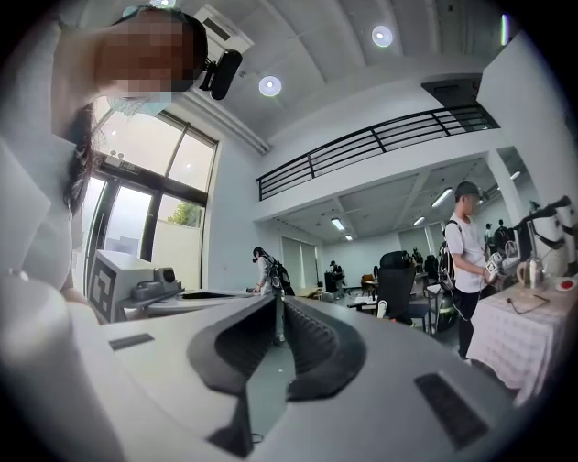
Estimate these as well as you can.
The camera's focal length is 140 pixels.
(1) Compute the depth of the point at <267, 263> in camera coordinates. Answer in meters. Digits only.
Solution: 2.010
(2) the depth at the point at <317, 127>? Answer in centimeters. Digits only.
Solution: 305.2
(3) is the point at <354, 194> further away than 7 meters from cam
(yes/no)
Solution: no
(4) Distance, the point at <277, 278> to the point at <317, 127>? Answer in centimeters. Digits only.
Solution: 361.6
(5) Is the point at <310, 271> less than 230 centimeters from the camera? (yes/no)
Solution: no
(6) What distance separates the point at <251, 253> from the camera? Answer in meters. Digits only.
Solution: 3.028
